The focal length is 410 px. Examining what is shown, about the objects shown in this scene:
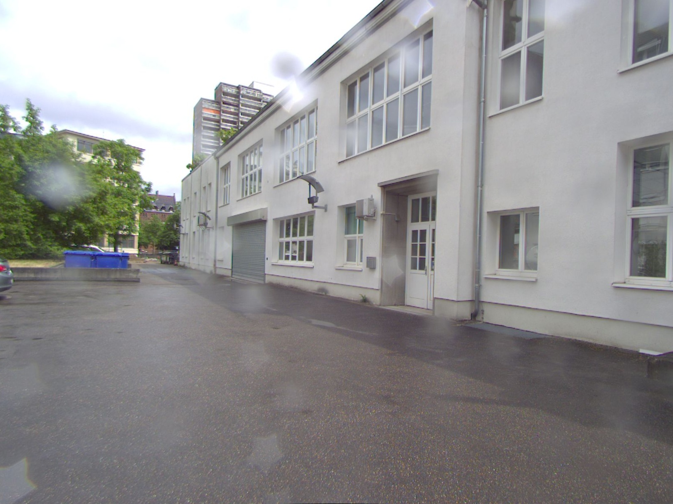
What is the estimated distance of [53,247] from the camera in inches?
984

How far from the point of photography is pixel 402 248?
12614mm

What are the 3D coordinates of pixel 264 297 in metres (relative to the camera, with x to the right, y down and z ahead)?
(-2.28, 1.38, 13.10)

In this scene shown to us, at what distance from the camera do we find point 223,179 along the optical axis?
1171 inches

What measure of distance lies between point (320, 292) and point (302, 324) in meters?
3.36

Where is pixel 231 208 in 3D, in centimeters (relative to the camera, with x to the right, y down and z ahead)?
(-673, -264, 2657)

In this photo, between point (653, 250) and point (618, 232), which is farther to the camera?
point (653, 250)

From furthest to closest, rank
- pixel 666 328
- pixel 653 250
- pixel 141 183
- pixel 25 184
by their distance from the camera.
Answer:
pixel 141 183 > pixel 25 184 > pixel 653 250 > pixel 666 328

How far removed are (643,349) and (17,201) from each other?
27.3 metres

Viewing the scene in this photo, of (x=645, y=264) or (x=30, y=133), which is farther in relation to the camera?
(x=30, y=133)

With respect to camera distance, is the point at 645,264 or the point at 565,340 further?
the point at 645,264

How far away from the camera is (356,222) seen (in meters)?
14.1

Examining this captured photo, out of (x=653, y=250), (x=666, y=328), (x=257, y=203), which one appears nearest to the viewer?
(x=666, y=328)

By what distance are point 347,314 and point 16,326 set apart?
256 inches

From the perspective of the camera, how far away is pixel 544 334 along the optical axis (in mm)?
8097

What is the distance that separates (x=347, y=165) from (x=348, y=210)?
172cm

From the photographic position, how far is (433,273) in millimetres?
10223

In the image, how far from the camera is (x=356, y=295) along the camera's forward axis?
13.3 meters

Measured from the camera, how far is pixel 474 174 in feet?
32.3

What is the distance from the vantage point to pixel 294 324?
18378 mm

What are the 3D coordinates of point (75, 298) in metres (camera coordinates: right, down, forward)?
(-7.33, 1.27, 11.64)

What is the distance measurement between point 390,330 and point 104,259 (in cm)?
1616

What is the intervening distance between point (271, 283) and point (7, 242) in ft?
52.9
